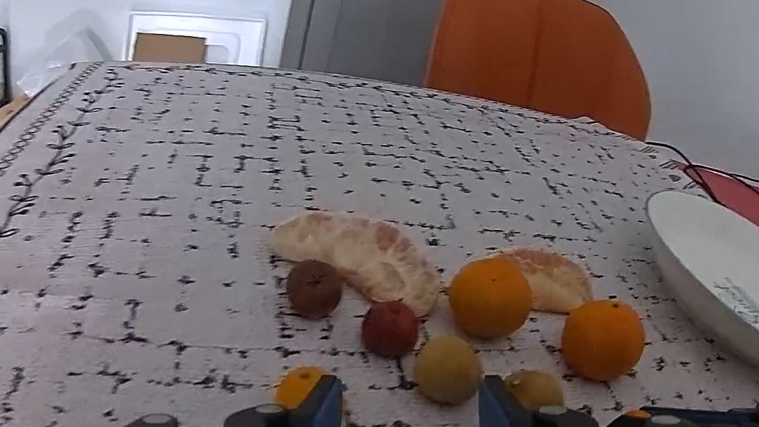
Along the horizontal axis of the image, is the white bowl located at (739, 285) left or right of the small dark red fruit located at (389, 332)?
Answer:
right
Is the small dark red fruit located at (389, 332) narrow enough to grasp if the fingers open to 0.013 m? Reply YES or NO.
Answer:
NO
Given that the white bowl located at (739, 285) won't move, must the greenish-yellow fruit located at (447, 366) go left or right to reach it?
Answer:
right
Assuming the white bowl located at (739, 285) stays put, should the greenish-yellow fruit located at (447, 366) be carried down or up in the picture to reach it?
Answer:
up
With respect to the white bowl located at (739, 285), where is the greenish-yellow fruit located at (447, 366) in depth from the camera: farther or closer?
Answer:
closer
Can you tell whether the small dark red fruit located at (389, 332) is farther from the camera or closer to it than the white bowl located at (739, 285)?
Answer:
closer
